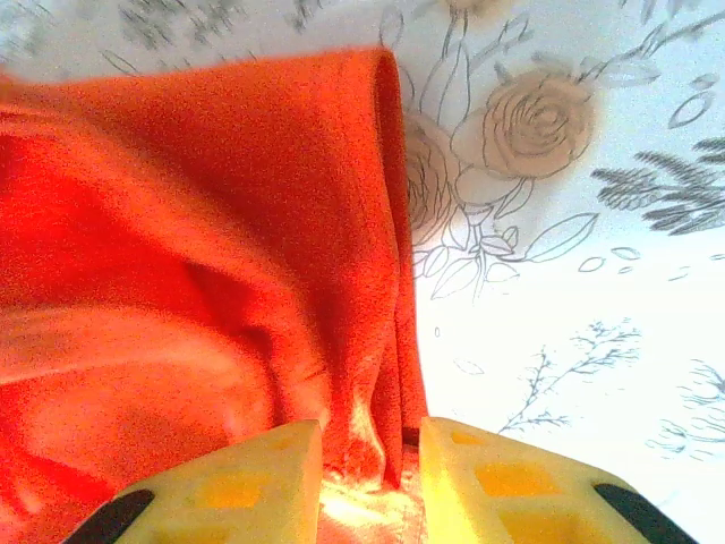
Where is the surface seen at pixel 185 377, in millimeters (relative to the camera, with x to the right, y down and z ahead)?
(-60, 36, 147)

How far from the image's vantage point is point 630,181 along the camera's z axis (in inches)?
4.35

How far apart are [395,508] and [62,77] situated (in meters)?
0.183

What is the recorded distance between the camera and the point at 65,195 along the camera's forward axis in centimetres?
12.6

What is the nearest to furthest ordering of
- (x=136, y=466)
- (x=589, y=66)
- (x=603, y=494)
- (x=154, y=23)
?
(x=603, y=494)
(x=589, y=66)
(x=154, y=23)
(x=136, y=466)

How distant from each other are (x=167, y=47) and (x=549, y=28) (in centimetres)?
10.7

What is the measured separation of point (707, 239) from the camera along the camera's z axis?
110mm

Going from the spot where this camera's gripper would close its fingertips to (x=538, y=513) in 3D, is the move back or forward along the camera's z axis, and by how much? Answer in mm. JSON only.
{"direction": "back", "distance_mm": 35}

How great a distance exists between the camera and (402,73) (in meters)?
0.116

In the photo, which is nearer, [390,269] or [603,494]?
[603,494]

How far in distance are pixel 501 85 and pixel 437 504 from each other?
0.097 meters

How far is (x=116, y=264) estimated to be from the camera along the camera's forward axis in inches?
5.30

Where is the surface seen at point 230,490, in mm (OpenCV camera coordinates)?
(-21, 33, 67)

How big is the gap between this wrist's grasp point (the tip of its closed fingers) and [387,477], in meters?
0.062

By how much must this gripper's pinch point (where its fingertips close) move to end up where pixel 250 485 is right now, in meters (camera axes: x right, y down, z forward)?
(-0.019, -0.003, -0.027)

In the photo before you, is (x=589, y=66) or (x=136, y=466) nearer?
(x=589, y=66)

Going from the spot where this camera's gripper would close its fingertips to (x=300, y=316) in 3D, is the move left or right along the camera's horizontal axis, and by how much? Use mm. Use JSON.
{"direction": "left", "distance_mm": 21}

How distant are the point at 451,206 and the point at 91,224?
0.348ft

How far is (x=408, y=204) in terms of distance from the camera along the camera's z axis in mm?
127

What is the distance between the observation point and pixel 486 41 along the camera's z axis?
0.357 feet

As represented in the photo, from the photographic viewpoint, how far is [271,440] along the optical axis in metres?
0.080

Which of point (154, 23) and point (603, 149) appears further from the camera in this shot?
point (154, 23)

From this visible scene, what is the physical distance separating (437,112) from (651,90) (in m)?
0.050

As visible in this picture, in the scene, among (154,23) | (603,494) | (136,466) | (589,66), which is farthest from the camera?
(136,466)

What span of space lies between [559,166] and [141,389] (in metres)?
0.151

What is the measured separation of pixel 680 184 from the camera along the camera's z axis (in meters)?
0.108

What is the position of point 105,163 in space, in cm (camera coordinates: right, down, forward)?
(-6.9, -2.8, 11.6)
